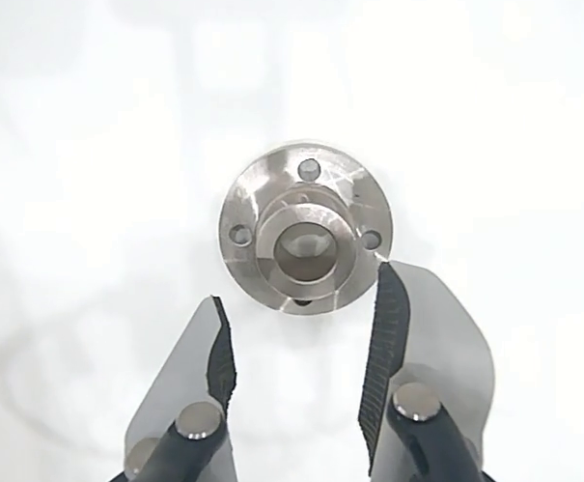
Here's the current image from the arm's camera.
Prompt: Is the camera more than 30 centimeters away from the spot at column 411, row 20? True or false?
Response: false

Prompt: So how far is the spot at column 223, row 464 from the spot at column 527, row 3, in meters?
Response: Around 0.141 meters, point to point.

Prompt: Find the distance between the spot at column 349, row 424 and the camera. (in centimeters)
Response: Looks like 18.0 centimeters.

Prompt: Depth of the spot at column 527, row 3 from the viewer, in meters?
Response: 0.130 meters from the camera.

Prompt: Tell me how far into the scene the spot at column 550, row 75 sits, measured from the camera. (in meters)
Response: Somewhere near 0.136 meters.

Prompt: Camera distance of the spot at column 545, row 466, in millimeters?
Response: I'd say 187 millimeters.

